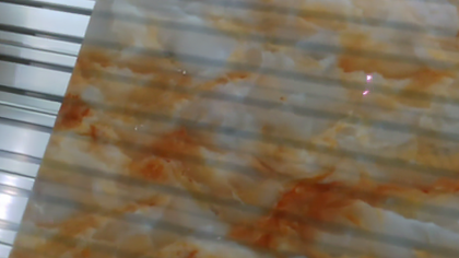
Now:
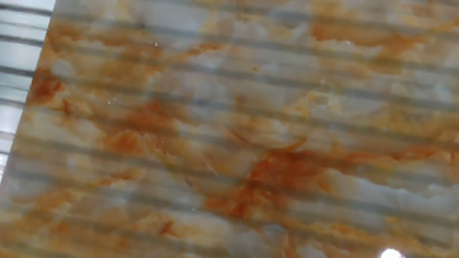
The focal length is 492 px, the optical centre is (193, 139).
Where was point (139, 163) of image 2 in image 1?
[165, 190]
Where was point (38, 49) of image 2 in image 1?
[68, 75]
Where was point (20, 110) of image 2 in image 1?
[48, 135]
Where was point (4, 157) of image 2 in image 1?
[31, 181]
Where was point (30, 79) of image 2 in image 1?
[59, 104]
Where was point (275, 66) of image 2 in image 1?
[303, 96]
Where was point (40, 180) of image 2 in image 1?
[66, 205]
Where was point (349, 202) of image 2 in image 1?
[377, 235]
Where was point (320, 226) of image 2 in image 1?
out of view
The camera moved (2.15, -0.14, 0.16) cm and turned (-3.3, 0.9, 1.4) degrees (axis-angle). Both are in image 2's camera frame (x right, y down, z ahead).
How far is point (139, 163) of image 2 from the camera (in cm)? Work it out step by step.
Same point in image 1: (165, 190)
Lens distortion: small
Without the rotation = (165, 190) rotated by (3.3, -0.9, -1.4) degrees = (158, 162)
Disparity in x = 158 − 139 = 19 px
Pixels from centre = 158 − 193 = -35 px
Depth = (focal length × move right − pixels from centre × move ahead) / disparity = (492 × 2.15 − (-35) × 0.16) / 19 = (1057.8 − (-5.6)) / 19 = 1063.4 / 19 = 56.0 cm
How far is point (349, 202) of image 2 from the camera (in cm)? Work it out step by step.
Same point in image 1: (377, 235)
Lens distortion: small
Without the rotation = (377, 235) rotated by (3.3, -0.9, -1.4) degrees = (369, 201)
Disparity in x = 369 − 349 = 20 px
Pixels from centre = 369 − 193 = 176 px
Depth = (focal length × move right − pixels from centre × move ahead) / disparity = (492 × 2.15 − 176 × 0.16) / 20 = (1057.8 − 28.16) / 20 = 1029.64 / 20 = 51.5 cm
